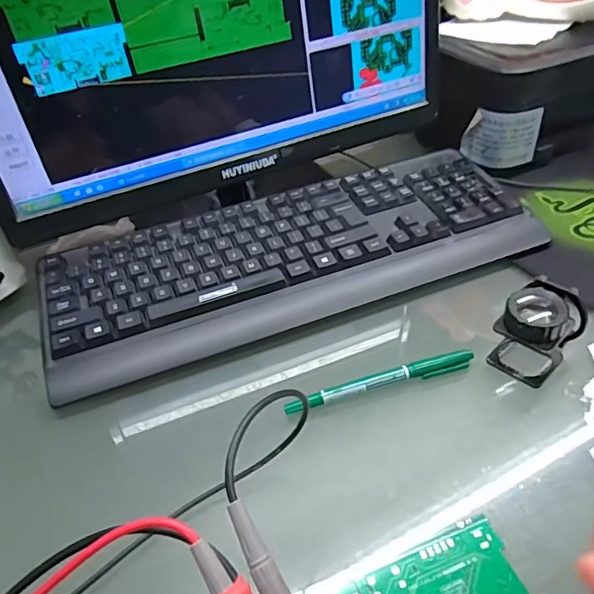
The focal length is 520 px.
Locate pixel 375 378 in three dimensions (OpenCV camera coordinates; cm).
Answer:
(5.5, 5.8, 37.1)

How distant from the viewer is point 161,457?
1.157 feet

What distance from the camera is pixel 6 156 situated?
418 mm

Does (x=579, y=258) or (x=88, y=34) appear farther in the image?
(x=579, y=258)

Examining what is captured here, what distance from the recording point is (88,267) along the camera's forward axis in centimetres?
45.5

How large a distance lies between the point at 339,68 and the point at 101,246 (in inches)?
10.95

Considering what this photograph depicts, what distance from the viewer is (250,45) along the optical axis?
45.4 centimetres

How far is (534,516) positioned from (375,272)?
225mm

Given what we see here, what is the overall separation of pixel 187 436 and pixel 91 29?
314 millimetres

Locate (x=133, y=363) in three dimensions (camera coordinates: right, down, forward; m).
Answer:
(-0.124, 0.050, 0.396)

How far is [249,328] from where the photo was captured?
425 millimetres

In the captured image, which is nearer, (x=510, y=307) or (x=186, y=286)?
(x=510, y=307)

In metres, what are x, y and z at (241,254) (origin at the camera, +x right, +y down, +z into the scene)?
(-0.049, -0.037, 0.457)

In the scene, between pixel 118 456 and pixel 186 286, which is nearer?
pixel 118 456

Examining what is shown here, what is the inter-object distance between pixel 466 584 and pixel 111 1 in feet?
1.49

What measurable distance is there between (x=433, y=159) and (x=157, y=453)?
15.90 inches

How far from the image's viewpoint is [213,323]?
0.42 m

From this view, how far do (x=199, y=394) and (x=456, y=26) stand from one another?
541 millimetres

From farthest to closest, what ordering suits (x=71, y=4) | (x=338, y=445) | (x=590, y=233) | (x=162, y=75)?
(x=590, y=233), (x=162, y=75), (x=71, y=4), (x=338, y=445)

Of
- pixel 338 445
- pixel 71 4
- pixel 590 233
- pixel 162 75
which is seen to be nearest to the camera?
pixel 338 445

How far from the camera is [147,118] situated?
89.1 centimetres

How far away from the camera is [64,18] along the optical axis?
390 mm

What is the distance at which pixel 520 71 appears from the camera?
51.8cm
